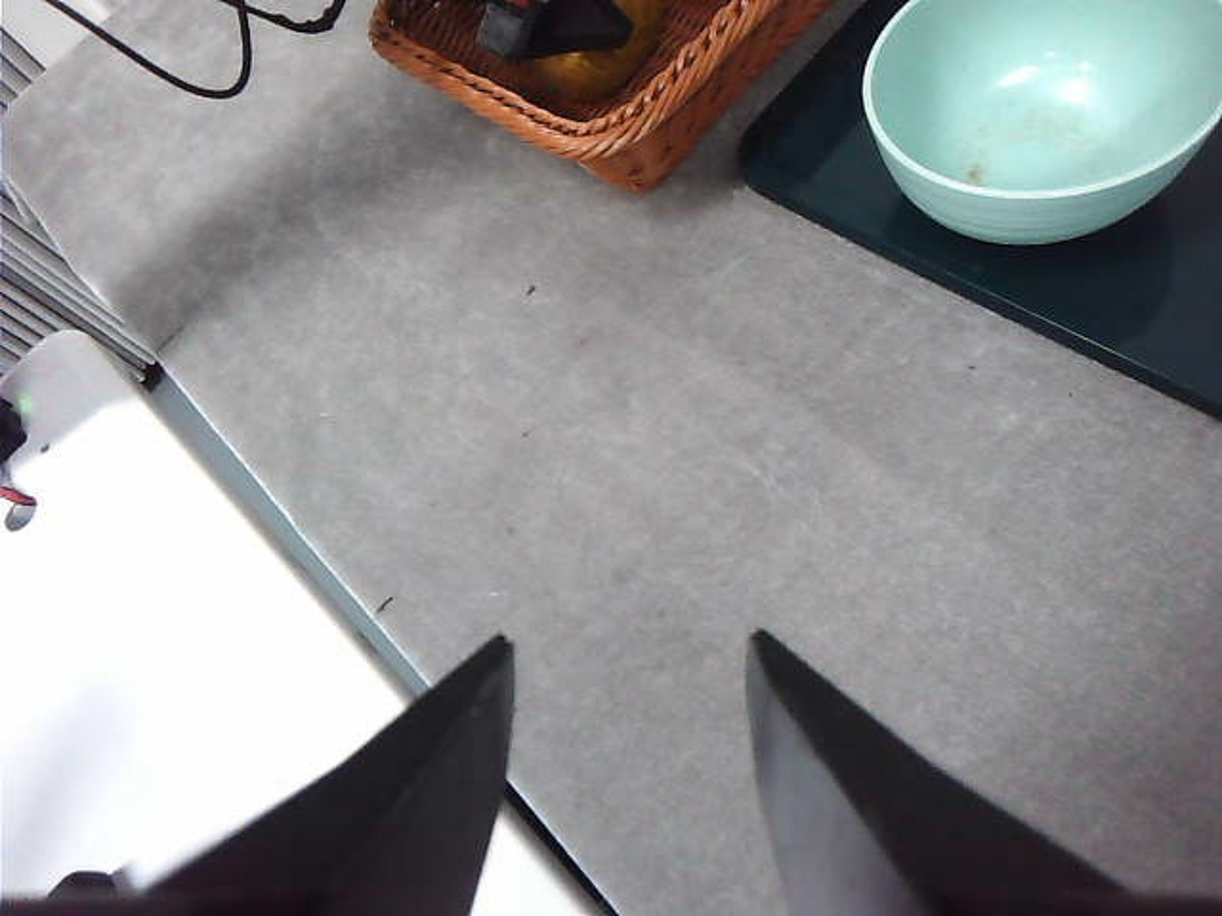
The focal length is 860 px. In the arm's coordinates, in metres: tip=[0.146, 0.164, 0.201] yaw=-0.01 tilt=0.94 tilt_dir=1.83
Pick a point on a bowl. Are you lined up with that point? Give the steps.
Bowl: pixel (1033, 119)
Where the gripper would land if lowered vertically: (820, 822)
Error right in the image ~ 0.115 m
Error up in the image ~ 0.260 m
Image right, in the arm's axes = (cos(yaw), sin(yaw)) = (cos(-0.01), sin(-0.01)) = (1.000, -0.010)
Image up, in the arm's axes = (-sin(yaw), cos(yaw)) = (0.010, 1.000)
Move = error right * image right + error up * image up = 0.115 * (1.000, -0.010) + 0.260 * (0.010, 1.000) = (0.118, 0.259) m
Target = tip + move = (0.146, 0.164) + (0.118, 0.259) = (0.264, 0.423) m
Distance to move = sqrt(0.118**2 + 0.259**2) = 0.285 m
Lined up (within 0.02 m)? 0.285 >= 0.02, so no
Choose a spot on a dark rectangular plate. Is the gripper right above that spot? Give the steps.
Dark rectangular plate: pixel (1127, 294)
Where the gripper would land if lowered vertically: (820, 822)
Error right in the image ~ 0.129 m
Error up in the image ~ 0.172 m
Image right, in the arm's axes = (cos(yaw), sin(yaw)) = (cos(-0.01), sin(-0.01)) = (1.000, -0.010)
Image up, in the arm's axes = (-sin(yaw), cos(yaw)) = (0.010, 1.000)
Move = error right * image right + error up * image up = 0.129 * (1.000, -0.010) + 0.172 * (0.010, 1.000) = (0.131, 0.171) m
Target = tip + move = (0.146, 0.164) + (0.131, 0.171) = (0.277, 0.335) m
Distance to move = sqrt(0.131**2 + 0.171**2) = 0.215 m
Lined up (within 0.02 m)? 0.215 >= 0.02, so no
